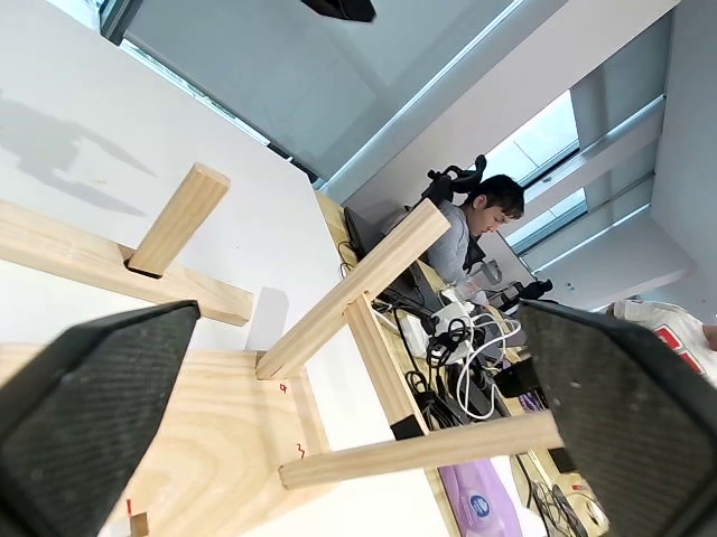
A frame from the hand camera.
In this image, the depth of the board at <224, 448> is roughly 9.7 inches.
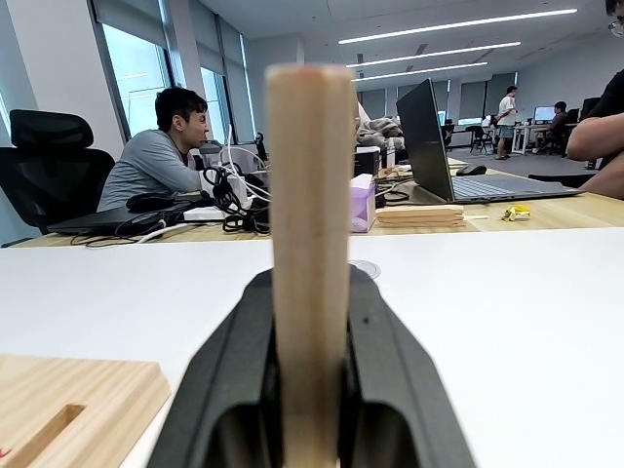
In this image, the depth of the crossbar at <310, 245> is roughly 2.1 inches.
